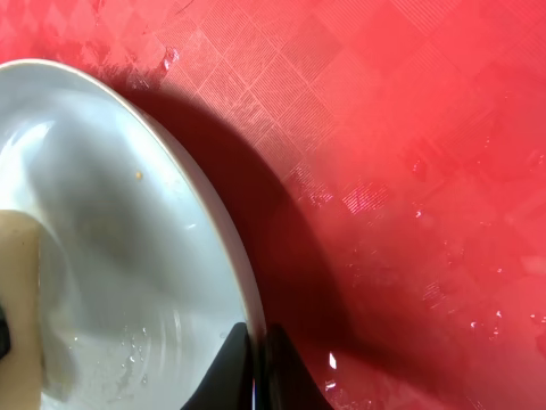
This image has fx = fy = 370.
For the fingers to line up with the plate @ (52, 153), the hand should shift 0.08 meters left.
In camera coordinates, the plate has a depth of 0.14 meters.
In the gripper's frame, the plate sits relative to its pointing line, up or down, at 0.03 meters up.
